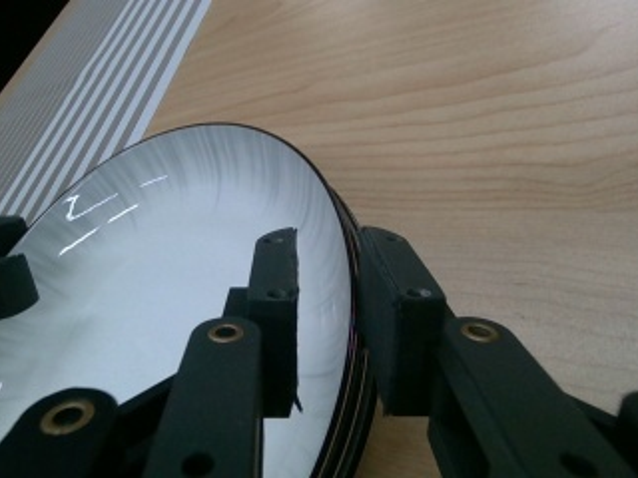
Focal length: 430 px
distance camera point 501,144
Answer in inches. 6.6 inches.
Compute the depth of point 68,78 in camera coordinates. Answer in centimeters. 41.9 centimeters.
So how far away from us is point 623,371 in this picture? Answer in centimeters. 11.8 centimeters.
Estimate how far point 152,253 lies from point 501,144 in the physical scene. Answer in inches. 5.9 inches.
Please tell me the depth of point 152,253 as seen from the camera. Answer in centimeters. 18.8 centimeters.
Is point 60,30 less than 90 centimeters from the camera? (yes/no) Yes.
